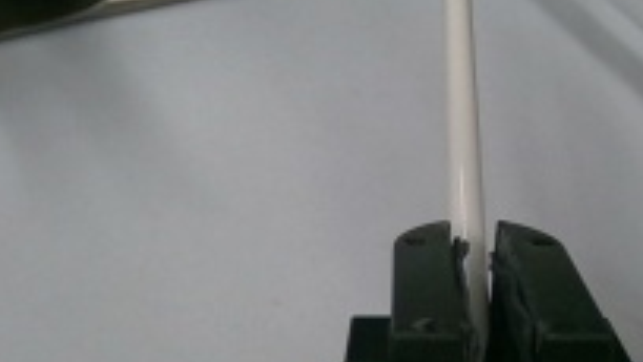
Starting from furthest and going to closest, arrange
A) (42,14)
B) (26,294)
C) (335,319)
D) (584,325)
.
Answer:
(42,14) > (26,294) > (335,319) > (584,325)

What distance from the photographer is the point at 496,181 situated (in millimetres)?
187

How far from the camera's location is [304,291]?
18.6 cm

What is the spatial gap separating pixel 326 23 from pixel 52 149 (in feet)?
0.32

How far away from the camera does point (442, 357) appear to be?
0.07 meters

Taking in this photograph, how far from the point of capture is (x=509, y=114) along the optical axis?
195 mm

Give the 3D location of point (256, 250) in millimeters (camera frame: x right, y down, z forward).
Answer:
(-18, 20, 196)

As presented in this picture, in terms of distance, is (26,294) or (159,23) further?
(159,23)

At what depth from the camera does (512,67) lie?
20.3cm

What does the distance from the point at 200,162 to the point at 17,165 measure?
0.06 m

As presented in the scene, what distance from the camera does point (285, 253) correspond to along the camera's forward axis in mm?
193

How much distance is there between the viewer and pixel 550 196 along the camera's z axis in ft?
0.59

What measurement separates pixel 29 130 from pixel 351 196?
115 mm

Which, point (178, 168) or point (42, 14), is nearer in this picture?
point (178, 168)

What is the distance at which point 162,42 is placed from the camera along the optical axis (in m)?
0.24

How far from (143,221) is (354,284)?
69mm

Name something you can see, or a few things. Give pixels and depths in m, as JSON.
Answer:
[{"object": "long white chopstick", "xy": [461, 39], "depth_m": 0.126}]

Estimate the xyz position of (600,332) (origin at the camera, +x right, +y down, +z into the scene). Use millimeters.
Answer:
(29, 15, 67)
